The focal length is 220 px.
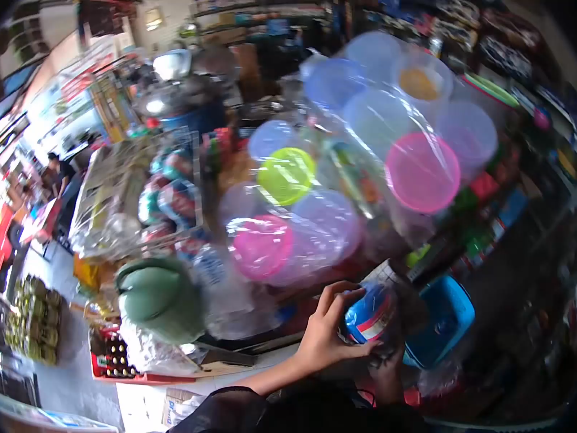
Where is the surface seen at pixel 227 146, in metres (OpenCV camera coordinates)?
(-0.169, -0.195, 0.583)

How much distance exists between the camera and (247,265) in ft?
1.29

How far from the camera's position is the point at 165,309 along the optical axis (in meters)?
0.28

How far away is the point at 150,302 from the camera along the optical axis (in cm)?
27.4

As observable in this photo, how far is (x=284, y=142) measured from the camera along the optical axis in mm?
514

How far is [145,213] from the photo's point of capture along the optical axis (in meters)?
0.44

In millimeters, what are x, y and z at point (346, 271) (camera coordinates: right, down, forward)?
(129, 121, 471)

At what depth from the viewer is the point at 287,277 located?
38.0 centimetres

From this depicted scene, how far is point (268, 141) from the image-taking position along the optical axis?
0.52 m

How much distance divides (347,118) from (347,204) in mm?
211

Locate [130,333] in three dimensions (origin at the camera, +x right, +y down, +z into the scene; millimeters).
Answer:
(-586, 435, 586)

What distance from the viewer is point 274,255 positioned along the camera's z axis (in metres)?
0.38

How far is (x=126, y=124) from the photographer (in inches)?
49.92

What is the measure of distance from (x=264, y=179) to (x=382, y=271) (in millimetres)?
289

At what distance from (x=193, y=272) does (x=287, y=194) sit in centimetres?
23.3
